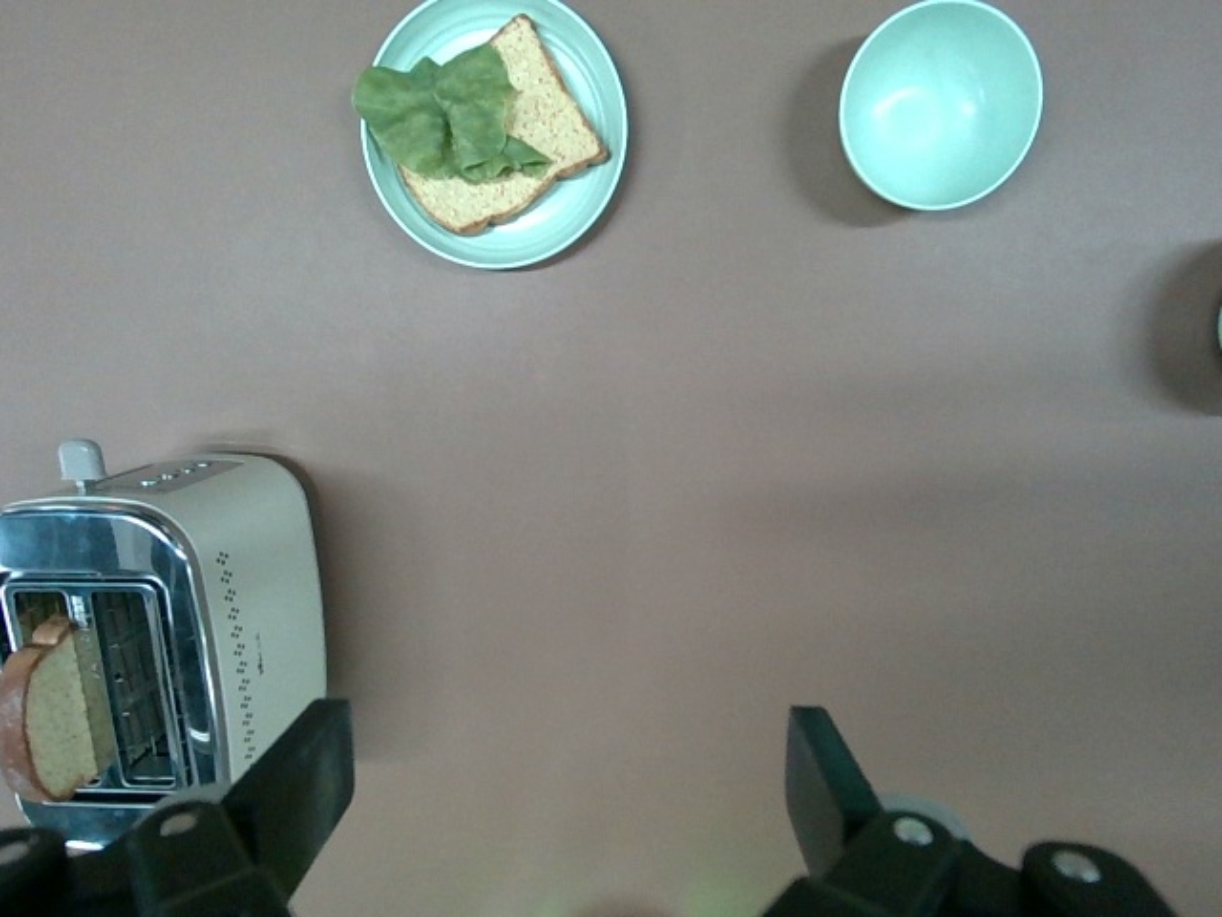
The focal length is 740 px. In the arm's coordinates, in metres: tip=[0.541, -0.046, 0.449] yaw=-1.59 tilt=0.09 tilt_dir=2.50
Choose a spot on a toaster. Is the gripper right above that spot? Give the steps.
Toaster: at (165, 640)
Going straight down, the gripper lands at: (634, 452)
Offset right in the picture ≈ -0.308 m
Offset up in the picture ≈ -0.100 m
Picture right, in the arm's axes = (cos(yaw), sin(yaw)) = (cos(-1.59), sin(-1.59)) = (-0.019, -1.000)
Picture up, in the arm's axes = (-sin(yaw), cos(yaw)) = (1.000, -0.019)
Move = offset right * picture right + offset up * picture up = -0.308 * (-0.019, -1.000) + (-0.100) * (1.000, -0.019) = (-0.094, 0.310) m
Goal = tip + move = (0.541, -0.046) + (-0.094, 0.310) = (0.447, 0.264) m
Length of the move = sqrt((-0.094)^2 + 0.310^2) = 0.324 m
Lined up (within 0.02 m)? 0.324 >= 0.02, so no
